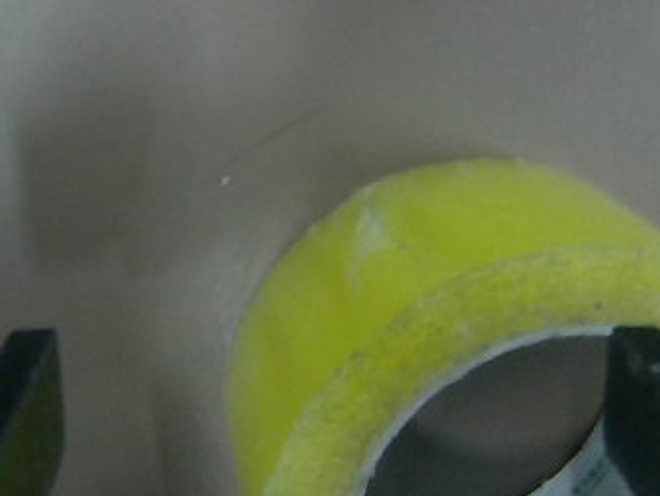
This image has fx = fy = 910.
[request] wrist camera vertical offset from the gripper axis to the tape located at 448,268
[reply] up: 0.016 m
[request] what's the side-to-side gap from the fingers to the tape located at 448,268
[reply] right: 0.019 m
